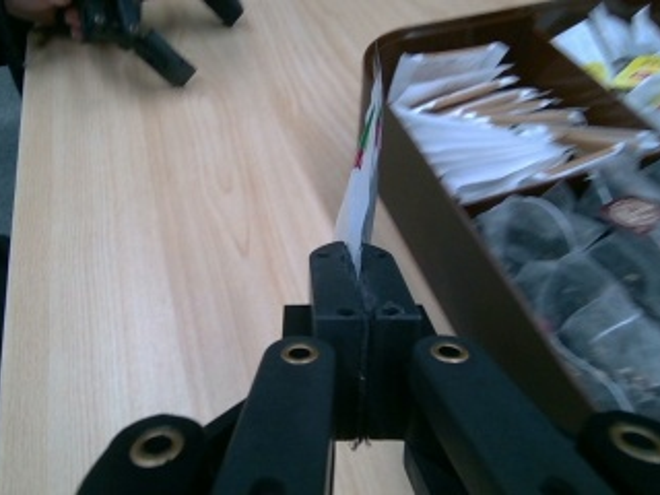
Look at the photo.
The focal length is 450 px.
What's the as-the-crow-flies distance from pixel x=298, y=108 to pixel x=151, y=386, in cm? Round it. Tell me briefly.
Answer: The actual distance between pixel x=298, y=108 and pixel x=151, y=386 is close to 21 cm.
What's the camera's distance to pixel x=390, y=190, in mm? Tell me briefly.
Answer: The distance from the camera to pixel x=390, y=190 is 250 mm.
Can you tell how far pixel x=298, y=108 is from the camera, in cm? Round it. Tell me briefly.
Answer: The camera sees pixel x=298, y=108 at a depth of 32 cm.
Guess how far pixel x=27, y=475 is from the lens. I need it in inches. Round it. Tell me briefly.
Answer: Pixel x=27, y=475 lies at roughly 7 in from the camera.
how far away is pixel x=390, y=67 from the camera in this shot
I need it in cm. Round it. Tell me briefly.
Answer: The distance from the camera to pixel x=390, y=67 is 27 cm.
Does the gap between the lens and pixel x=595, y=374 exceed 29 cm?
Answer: no
